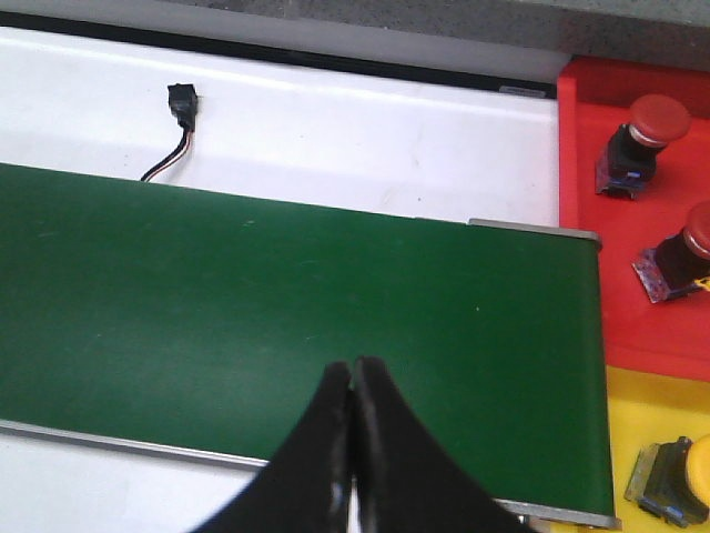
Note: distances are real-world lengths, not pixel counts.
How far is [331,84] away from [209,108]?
104 mm

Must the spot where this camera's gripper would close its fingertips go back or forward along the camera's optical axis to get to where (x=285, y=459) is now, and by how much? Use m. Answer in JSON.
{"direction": "back", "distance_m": 0.040}

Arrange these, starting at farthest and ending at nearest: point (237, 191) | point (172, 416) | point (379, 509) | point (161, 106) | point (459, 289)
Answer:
point (161, 106), point (237, 191), point (459, 289), point (172, 416), point (379, 509)

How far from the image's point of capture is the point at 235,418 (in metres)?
0.276

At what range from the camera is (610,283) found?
15.02 inches

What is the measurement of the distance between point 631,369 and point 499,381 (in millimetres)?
97

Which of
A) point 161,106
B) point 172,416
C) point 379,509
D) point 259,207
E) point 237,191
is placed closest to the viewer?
point 379,509

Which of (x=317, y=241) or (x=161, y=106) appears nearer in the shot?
(x=317, y=241)

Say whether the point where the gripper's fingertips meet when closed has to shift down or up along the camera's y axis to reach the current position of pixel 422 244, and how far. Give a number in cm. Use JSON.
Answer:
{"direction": "up", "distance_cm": 3.7}

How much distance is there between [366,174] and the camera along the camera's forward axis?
42.6cm

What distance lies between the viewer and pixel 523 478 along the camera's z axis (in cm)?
26.6

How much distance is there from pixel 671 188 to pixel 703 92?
0.079 m

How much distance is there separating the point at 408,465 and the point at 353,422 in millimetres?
16

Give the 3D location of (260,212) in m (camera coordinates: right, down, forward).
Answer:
(-0.055, -0.025, 0.328)

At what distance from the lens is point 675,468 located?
288 millimetres

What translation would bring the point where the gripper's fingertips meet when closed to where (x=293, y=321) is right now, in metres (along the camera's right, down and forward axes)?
(-0.035, 0.005, 0.182)

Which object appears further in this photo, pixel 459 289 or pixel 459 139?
pixel 459 139

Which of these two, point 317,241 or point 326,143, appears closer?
point 317,241

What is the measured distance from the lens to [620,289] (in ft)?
1.246

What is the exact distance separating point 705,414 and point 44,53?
57.5cm

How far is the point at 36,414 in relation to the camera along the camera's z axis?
0.275 metres

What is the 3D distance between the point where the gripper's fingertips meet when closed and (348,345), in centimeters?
17.8

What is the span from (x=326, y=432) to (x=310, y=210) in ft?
0.829

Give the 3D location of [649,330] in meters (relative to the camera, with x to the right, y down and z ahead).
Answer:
(0.198, 0.051, 0.367)

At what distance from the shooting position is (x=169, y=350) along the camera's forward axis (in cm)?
29.1

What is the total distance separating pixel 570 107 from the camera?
420mm

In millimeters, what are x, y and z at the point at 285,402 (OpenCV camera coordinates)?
(-34, 76, 280)
